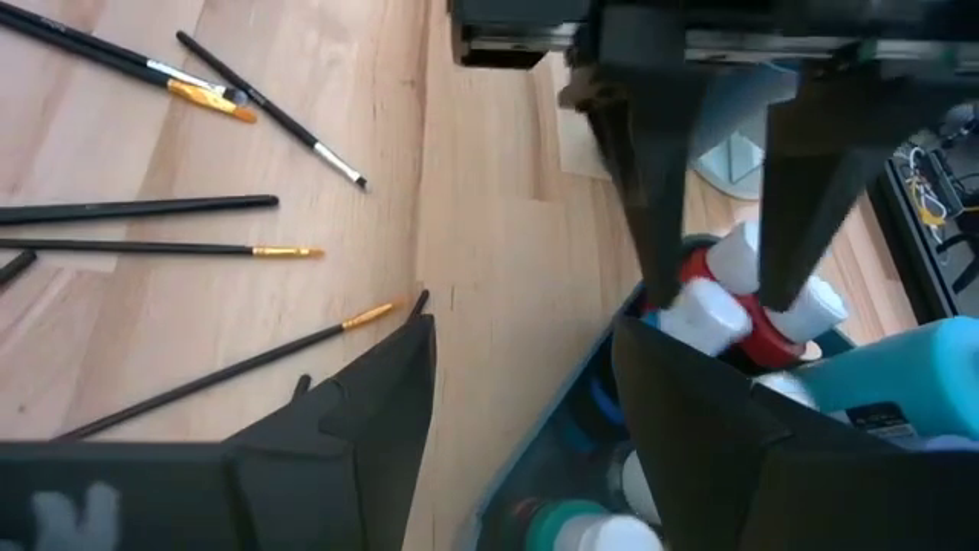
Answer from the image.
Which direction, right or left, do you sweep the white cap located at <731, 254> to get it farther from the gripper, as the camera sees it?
Right.
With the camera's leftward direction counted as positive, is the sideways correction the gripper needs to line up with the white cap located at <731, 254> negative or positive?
Negative.
